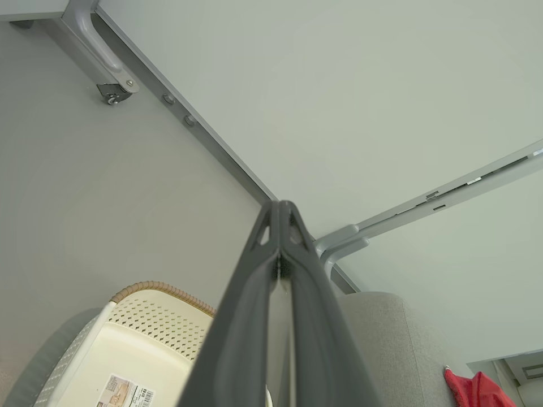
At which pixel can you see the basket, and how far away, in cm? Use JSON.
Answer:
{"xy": [146, 333], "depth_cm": 47.8}

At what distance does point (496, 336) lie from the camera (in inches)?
44.78

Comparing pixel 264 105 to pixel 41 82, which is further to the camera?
pixel 264 105

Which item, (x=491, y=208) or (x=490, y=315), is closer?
(x=491, y=208)

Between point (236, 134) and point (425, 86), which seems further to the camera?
point (236, 134)

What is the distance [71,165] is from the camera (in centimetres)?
53.1

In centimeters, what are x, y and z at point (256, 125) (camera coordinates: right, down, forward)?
(-4.1, -22.0, 77.2)

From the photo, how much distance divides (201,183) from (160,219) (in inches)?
7.35

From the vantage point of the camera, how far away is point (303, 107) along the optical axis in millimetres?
719

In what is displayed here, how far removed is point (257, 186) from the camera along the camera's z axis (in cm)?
99.5

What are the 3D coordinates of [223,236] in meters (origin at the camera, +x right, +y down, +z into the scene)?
(-0.131, 0.089, 0.764)

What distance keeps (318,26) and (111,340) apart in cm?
73.2

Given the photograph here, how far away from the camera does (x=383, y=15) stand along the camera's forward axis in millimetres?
568

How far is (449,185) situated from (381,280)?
1.475 feet

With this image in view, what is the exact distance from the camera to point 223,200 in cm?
82.7

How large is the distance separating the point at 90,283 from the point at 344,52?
701 mm

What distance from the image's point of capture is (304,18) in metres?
0.60

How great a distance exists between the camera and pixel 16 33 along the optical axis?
0.55m
